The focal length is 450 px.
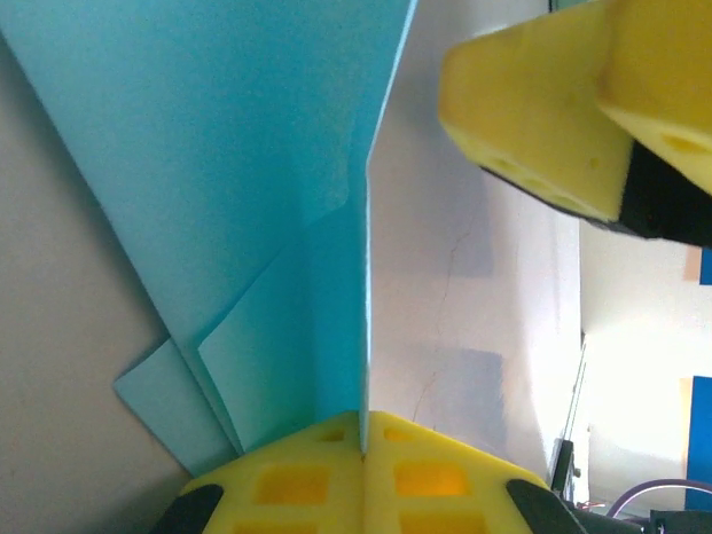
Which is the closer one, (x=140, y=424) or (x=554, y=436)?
(x=140, y=424)

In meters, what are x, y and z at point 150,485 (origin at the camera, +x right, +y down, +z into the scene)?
(-0.030, 0.032, 0.065)

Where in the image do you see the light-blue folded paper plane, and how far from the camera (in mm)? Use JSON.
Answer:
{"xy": [252, 199], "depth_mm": 77}

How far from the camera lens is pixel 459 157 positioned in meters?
0.17

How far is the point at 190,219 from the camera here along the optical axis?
67mm

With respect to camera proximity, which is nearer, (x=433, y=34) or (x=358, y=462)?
(x=358, y=462)

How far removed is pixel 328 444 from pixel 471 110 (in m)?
0.07

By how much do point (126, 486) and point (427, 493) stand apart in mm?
43

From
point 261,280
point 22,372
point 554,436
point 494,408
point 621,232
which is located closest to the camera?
point 22,372

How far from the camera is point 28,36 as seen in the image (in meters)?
0.05

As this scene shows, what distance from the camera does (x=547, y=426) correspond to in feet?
1.19

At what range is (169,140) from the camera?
2.50 inches

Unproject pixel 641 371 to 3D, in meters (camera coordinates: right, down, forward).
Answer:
(0.380, 0.140, 0.594)

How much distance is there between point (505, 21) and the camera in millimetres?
225

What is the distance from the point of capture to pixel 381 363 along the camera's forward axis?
12.3cm

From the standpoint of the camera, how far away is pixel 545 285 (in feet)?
1.10

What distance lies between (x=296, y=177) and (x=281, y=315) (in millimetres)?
26

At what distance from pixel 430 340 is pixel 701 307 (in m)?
0.55
